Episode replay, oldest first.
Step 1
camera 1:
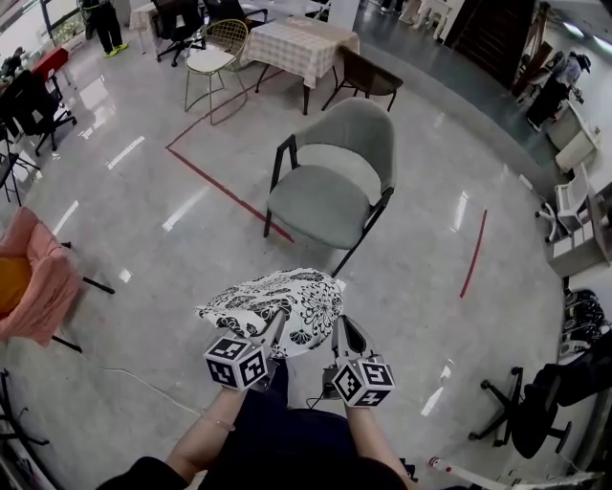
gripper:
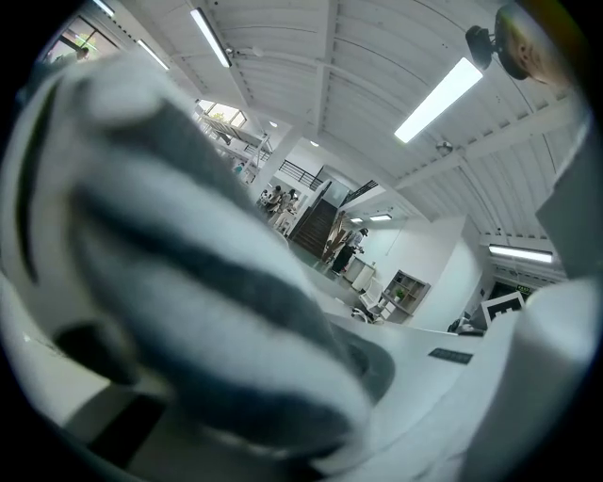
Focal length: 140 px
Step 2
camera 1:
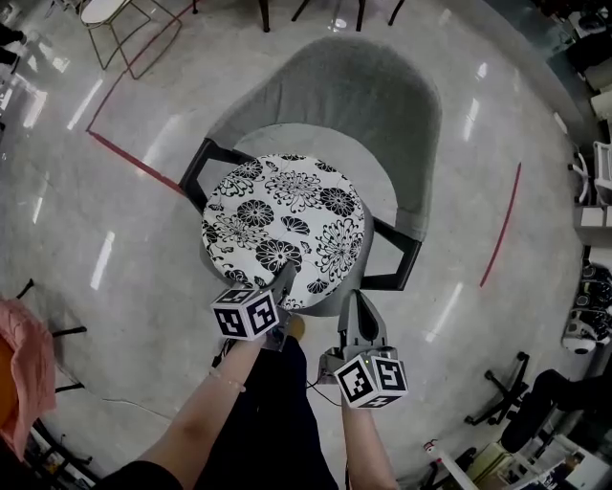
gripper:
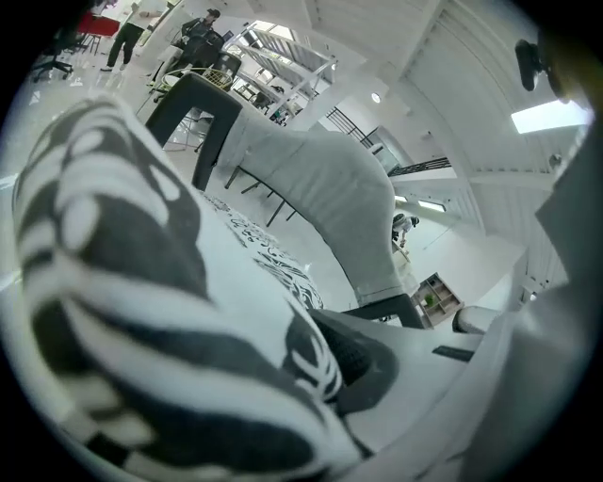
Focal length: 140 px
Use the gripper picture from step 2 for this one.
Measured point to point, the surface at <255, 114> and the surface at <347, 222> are 32 cm apart.
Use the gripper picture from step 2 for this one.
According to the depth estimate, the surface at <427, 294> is 189 cm from the camera.
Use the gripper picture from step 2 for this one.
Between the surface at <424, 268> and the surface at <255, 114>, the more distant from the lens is the surface at <424, 268>.
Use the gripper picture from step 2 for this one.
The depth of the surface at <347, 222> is 37 cm.
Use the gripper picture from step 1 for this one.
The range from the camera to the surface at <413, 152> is 165 cm.
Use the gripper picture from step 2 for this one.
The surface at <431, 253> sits 254 cm from the camera.
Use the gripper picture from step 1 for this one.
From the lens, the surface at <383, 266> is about 345 cm away.
